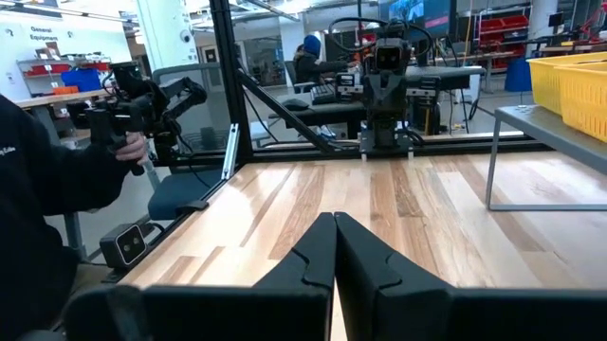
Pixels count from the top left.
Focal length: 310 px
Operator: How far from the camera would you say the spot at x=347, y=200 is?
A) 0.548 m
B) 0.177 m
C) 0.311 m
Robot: A
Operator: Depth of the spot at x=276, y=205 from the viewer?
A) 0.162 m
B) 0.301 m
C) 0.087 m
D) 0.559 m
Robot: D
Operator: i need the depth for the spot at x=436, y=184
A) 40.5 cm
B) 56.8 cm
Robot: B
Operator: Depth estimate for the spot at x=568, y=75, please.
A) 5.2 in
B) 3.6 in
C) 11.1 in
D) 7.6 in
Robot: C
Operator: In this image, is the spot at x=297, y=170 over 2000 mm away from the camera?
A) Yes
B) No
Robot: B
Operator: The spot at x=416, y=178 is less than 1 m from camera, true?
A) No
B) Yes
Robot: B
